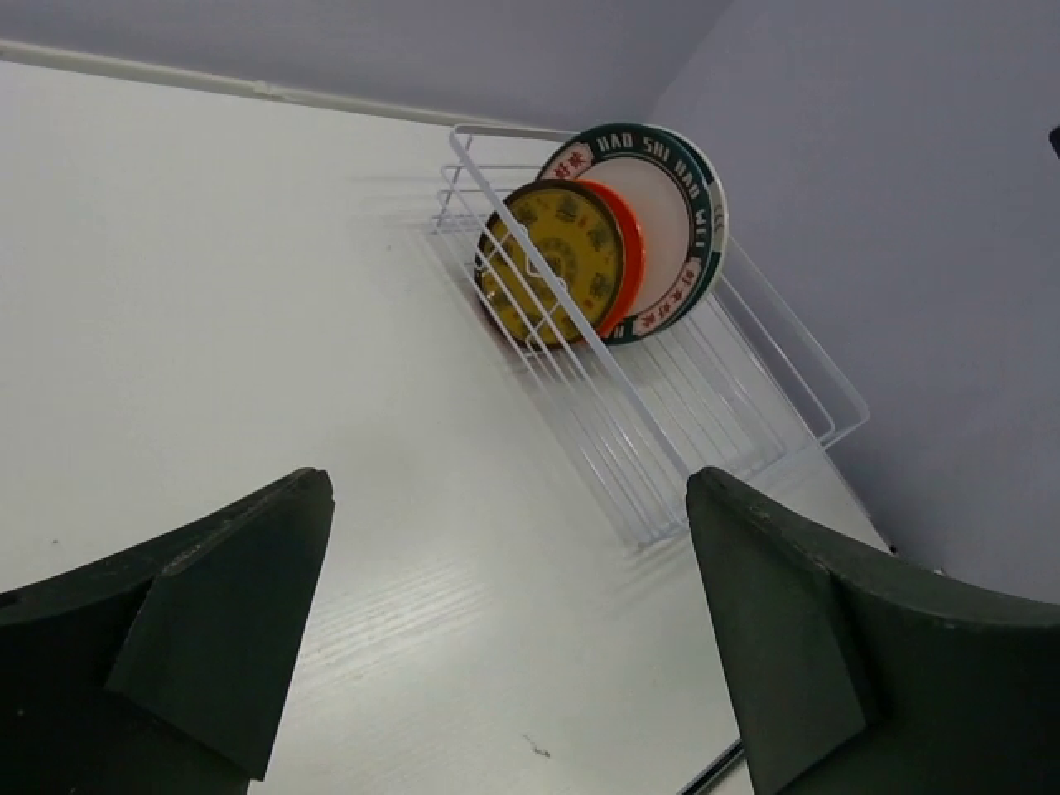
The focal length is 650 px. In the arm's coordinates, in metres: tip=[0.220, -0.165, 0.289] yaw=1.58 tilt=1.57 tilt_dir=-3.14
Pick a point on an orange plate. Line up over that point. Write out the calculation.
Orange plate: at (626, 222)
Spot straight below the gripper: (269, 731)
Gap right in the image ≈ 0.174 m
Gap up in the image ≈ 0.383 m
Image right, in the arm's axes = (cos(yaw), sin(yaw)) = (cos(1.58), sin(1.58)) = (-0.009, 1.000)
Image up, in the arm's axes = (-sin(yaw), cos(yaw)) = (-1.000, -0.009)
Move = gap right * image right + gap up * image up = 0.174 * (-0.009, 1.000) + 0.383 * (-1.000, -0.009) = (-0.385, 0.171) m
Goal = tip + move = (0.220, -0.165) + (-0.385, 0.171) = (-0.165, 0.006) m
Length of the move = sqrt((-0.385)^2 + 0.171^2) = 0.421 m
Lined up already (within 0.02 m)? 0.421 >= 0.02, so no
